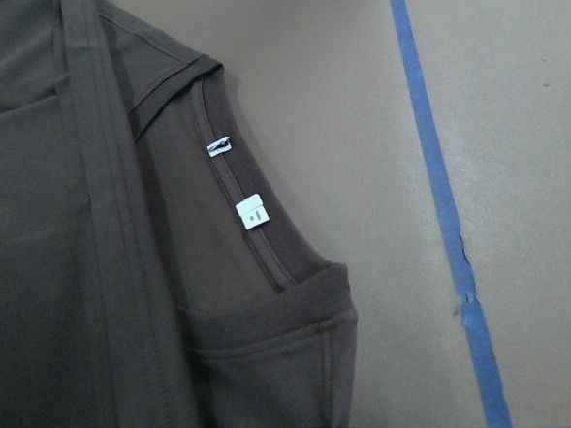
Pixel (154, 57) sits 12.2 inches from the camera.
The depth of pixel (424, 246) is 8.7 inches.
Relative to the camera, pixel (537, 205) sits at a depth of 8.8 inches.
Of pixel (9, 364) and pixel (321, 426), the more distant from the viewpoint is pixel (9, 364).
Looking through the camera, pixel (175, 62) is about 12.0 inches away.
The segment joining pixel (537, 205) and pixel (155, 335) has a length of 7.7 inches.
